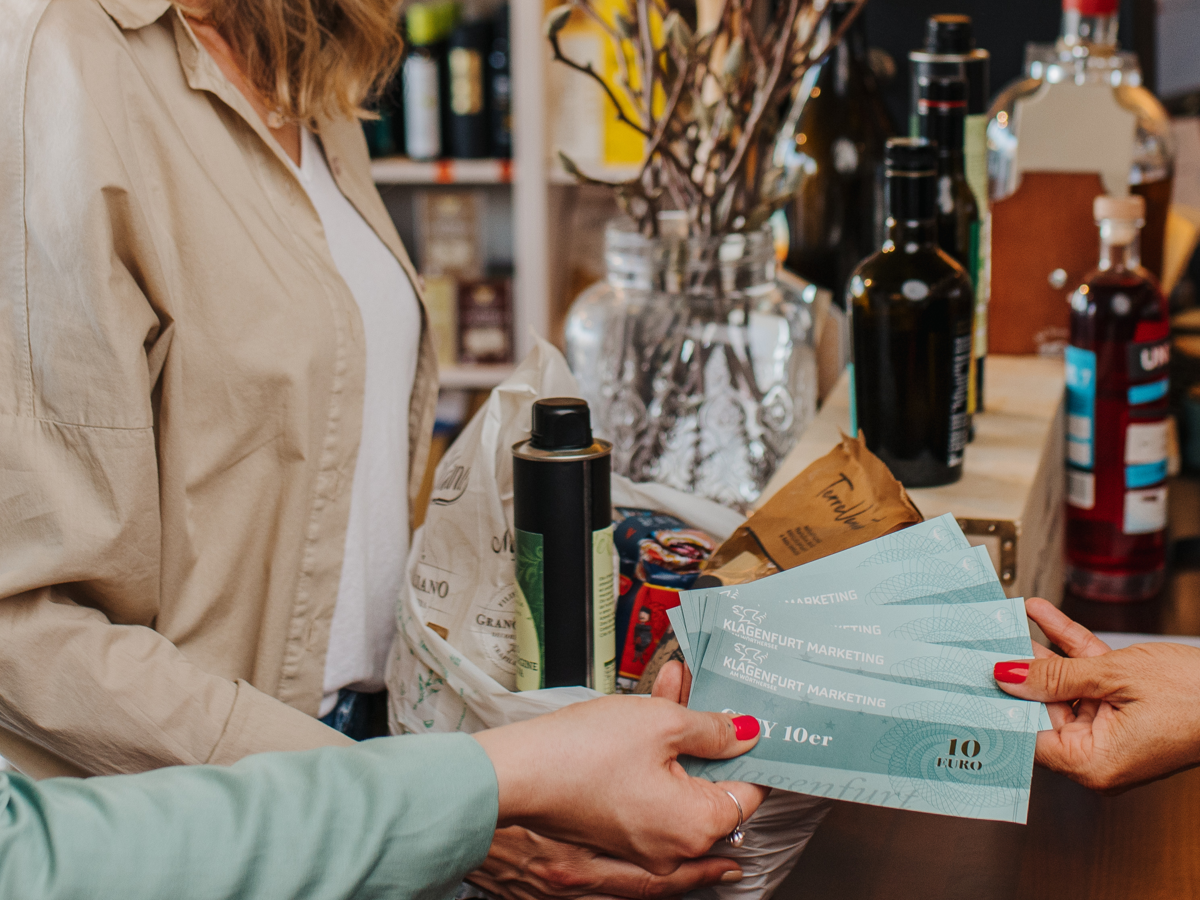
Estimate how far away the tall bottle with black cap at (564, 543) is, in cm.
119.2
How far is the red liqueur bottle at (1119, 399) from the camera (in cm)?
177.9
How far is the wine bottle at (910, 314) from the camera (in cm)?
161.9
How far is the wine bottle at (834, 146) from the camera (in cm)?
215.2
